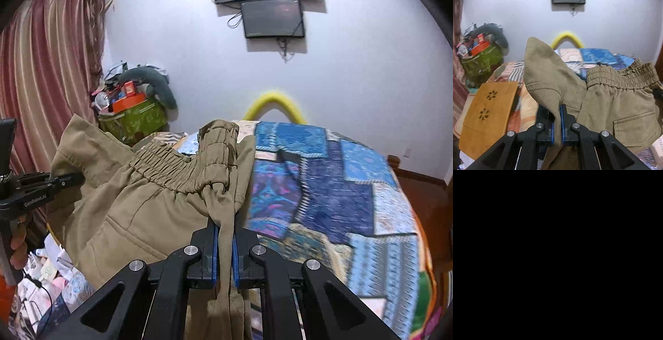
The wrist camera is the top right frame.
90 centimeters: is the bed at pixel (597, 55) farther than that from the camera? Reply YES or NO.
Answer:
NO.
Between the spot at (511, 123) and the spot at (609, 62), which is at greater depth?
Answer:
Farther: the spot at (609, 62)
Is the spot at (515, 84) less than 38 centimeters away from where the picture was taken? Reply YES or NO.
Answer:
NO.
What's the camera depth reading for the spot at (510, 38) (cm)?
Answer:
110.3 centimeters or so.
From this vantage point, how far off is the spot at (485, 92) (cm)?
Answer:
The camera is 47.0 centimeters from the spot at (485, 92).
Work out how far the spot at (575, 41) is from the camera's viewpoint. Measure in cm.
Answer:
Maybe 116.2 centimeters.
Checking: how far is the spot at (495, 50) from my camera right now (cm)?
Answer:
102.7 centimeters from the camera.
